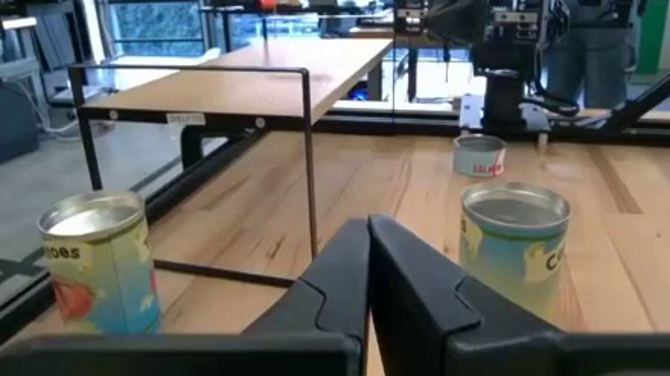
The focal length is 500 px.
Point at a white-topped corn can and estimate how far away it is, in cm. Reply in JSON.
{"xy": [512, 245], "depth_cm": 29.7}
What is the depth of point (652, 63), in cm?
393.7
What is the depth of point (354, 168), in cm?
63.8
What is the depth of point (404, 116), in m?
0.80
